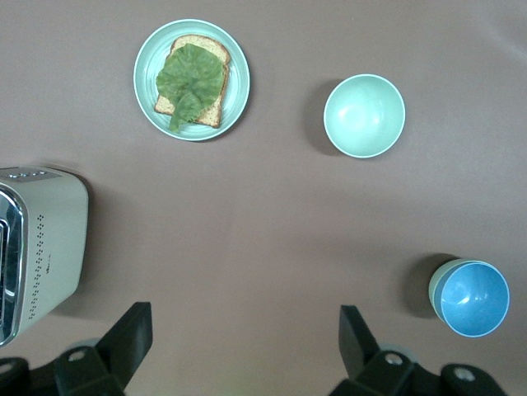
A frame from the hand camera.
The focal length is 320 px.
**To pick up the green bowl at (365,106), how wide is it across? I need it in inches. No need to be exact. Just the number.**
5

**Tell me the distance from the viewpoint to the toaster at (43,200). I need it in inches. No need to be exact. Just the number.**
18

